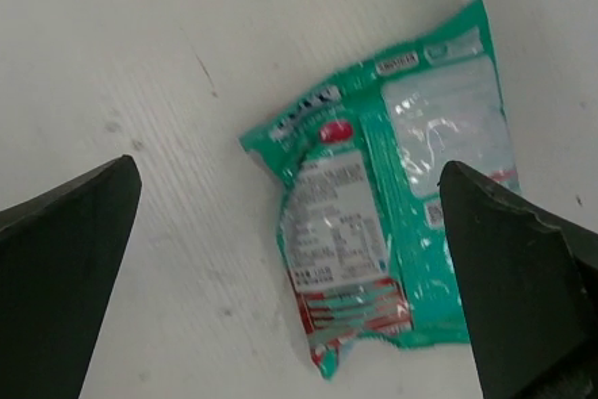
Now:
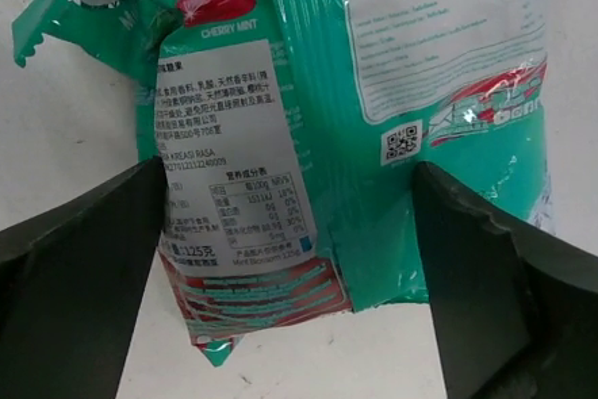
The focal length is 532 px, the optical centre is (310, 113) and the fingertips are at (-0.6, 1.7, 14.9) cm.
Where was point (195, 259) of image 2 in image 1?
[320, 278]
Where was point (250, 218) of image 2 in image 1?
[352, 246]
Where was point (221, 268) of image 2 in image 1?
[334, 282]
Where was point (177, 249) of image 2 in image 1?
[309, 274]
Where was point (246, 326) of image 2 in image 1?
[348, 327]
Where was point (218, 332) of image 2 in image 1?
[330, 337]
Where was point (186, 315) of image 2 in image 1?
[309, 332]
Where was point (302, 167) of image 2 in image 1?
[379, 216]
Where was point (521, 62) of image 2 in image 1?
[500, 168]
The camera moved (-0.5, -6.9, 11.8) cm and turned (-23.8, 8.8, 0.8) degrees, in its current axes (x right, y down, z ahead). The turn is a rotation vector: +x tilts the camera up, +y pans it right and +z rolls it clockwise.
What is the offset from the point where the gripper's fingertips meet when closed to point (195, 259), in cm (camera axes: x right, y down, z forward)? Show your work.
In image 1: (320, 278)
Lens distortion: small
Corrected for the turn = (320, 278) rotated by (23.8, -8.8, -0.8) degrees = (239, 52)
Shift in y = 52 - 259 = -207 px
Pixels from centre = 52 - 113 = -61 px
Depth = (focal length · move down - pixels from centre · move ahead) / shift = (532 · (-6.9) - (-61) · 11.8) / (-207) = (-3670.8 - (-719.8)) / (-207) = -2951 / (-207) = 14.3 cm
Right of the camera = (x - centre x) · depth / focal length = (195 - 310) · 14.3 / 532 = -3.1 cm
Down from the camera = (y - centre y) · depth / focal length = (259 - 113) · 14.3 / 532 = 3.9 cm
From the fingertips = (right, down, depth) - fingertips = (-3.1, 3.9, 14.3) - (-0.6, 1.7, 14.9) = (-2.5, 2.2, -0.6) cm
If I closed now, would that point be between the fingertips? maybe
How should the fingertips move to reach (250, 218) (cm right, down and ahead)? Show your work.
In image 1: (352, 246)
Lens distortion: small
Corrected for the turn = (352, 246) rotated by (23.8, -8.8, -0.8) degrees = (269, 21)
Shift in y = 21 - 218 = -197 px
Pixels from centre = 21 - 113 = -92 px
Depth = (focal length · move down - pixels from centre · move ahead) / shift = (532 · (-6.9) - (-92) · 11.8) / (-197) = (-3670.8 - (-1085.6)) / (-197) = -2585.2 / (-197) = 13.1 cm
Right of the camera = (x - centre x) · depth / focal length = (250 - 310) · 13.1 / 532 = -1.5 cm
Down from the camera = (y - centre y) · depth / focal length = (218 - 113) · 13.1 / 532 = 2.6 cm
From the fingertips = (right, down, depth) - fingertips = (-1.5, 2.6, 13.1) - (-0.6, 1.7, 14.9) = (-0.9, 0.9, -1.8) cm
If I closed now, would that point be between the fingertips? yes
